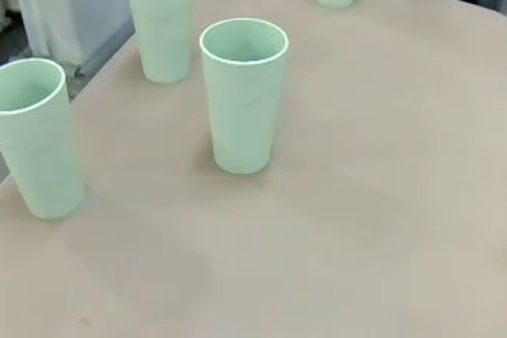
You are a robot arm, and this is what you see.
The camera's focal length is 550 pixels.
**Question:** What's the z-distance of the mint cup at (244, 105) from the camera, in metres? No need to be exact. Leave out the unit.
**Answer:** 0.54

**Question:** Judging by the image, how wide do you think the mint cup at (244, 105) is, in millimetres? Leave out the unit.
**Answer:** 76

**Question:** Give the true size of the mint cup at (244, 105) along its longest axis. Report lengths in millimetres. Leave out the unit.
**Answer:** 172

